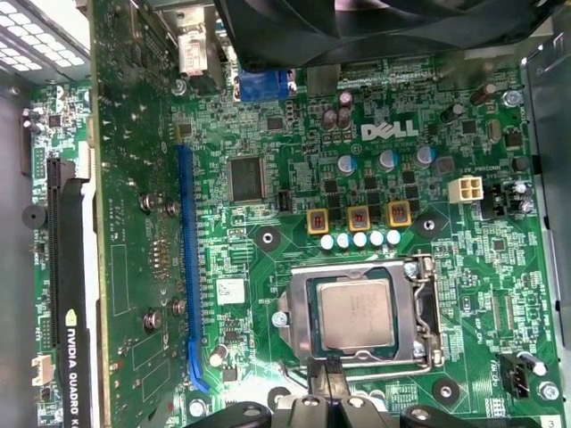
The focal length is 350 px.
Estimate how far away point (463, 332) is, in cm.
16.0
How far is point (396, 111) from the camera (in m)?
0.167
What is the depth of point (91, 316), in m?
0.099
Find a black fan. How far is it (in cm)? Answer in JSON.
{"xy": [274, 33], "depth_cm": 10.4}
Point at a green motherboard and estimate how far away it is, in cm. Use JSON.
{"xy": [270, 165], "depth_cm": 16.9}
